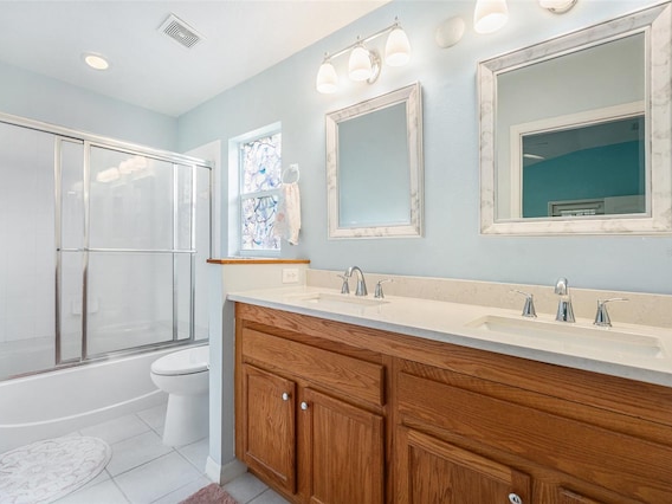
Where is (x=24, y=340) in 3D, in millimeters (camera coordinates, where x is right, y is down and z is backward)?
(-2361, 666, -2393)

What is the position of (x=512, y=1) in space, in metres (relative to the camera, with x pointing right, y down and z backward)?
(0.70, -1.00, -1.30)

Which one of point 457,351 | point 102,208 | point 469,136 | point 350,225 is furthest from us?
point 102,208

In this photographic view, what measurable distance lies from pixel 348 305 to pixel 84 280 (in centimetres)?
197

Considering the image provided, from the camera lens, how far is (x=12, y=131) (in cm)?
237

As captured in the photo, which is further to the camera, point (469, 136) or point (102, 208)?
point (102, 208)

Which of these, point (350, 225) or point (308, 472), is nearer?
point (308, 472)

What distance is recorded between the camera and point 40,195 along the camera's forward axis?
250cm

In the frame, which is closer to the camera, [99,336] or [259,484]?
[259,484]

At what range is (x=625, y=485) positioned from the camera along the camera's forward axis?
0.66 metres

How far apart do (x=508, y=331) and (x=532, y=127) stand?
795 mm

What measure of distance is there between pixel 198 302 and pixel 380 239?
1.90 meters

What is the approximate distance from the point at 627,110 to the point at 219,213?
8.54ft

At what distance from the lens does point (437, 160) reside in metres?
1.50

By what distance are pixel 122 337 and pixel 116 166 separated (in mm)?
1428

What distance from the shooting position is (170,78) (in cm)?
248

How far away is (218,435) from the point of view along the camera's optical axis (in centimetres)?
156

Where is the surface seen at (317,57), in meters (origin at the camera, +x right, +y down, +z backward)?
(-0.12, -1.21, -2.00)

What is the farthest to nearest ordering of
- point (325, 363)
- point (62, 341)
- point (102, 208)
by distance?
point (102, 208) > point (62, 341) > point (325, 363)

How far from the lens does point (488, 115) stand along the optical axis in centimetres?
135

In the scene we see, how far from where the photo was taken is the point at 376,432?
1.04 m

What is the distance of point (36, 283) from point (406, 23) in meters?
3.14

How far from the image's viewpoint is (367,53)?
64.1 inches
